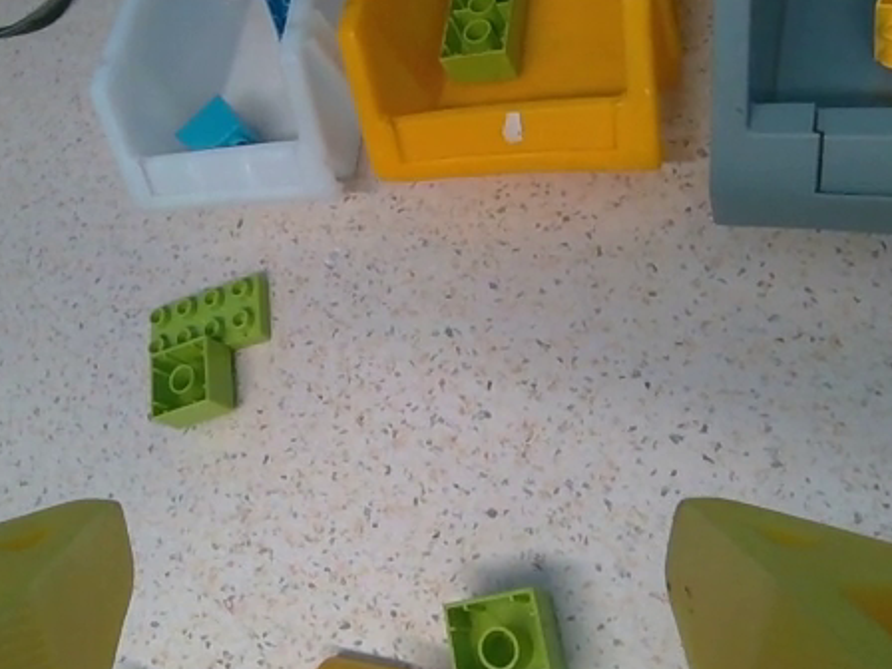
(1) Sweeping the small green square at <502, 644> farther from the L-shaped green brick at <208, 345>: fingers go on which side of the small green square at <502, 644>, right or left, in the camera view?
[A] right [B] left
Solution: [B] left
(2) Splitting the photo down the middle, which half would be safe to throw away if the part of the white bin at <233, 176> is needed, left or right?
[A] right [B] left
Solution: [A] right
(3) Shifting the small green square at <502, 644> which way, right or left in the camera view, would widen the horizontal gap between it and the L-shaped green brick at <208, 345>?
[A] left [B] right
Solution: [B] right
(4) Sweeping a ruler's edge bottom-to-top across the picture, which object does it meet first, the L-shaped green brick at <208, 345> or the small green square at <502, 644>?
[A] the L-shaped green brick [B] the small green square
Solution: [B] the small green square
